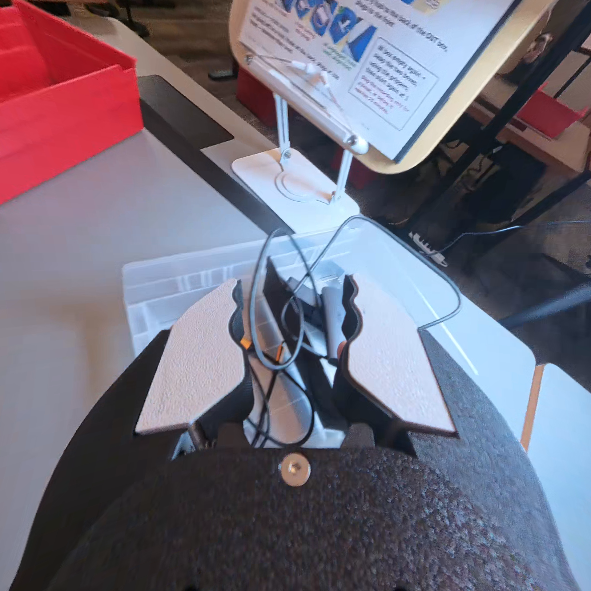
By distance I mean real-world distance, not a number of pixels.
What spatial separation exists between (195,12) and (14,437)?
403.7 cm

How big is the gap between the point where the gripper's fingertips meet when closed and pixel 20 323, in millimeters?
313

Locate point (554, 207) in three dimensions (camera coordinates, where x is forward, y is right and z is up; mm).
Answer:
(2444, 2556, 869)

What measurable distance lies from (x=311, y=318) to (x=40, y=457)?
268 mm

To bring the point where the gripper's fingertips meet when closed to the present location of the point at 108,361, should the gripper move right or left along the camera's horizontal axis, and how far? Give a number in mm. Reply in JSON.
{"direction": "left", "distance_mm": 198}

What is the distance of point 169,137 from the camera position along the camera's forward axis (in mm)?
464

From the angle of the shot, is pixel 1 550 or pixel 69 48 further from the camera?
pixel 69 48

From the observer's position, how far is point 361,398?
0.222ft

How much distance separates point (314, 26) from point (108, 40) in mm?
597

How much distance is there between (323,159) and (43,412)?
2.03 m

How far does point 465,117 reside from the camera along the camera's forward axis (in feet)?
3.79

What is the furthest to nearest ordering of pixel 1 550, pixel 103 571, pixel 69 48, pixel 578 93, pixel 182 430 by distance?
pixel 578 93
pixel 69 48
pixel 1 550
pixel 182 430
pixel 103 571

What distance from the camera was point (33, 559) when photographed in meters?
0.04

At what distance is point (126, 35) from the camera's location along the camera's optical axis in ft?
1.98

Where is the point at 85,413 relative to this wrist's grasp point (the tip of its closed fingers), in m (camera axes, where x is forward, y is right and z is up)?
(0.093, -0.200, -0.121)

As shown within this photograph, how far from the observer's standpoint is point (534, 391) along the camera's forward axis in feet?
1.25

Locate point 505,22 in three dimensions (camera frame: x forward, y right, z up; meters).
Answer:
(0.217, 0.184, 0.239)

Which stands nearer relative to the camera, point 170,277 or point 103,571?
point 103,571

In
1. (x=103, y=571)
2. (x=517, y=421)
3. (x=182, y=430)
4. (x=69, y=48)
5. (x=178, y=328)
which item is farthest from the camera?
(x=69, y=48)

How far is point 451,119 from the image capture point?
25.7 centimetres

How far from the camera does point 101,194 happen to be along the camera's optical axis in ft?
1.19

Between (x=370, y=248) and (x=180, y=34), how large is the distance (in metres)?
3.23

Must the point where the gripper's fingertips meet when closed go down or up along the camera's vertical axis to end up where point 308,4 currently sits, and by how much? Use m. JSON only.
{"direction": "up", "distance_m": 0.332}

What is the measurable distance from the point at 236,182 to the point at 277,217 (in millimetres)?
104

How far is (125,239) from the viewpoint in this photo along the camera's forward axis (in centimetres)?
33.8

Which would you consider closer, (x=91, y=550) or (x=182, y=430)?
(x=91, y=550)

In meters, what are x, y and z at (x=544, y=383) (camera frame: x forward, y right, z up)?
(0.393, 0.394, -0.139)
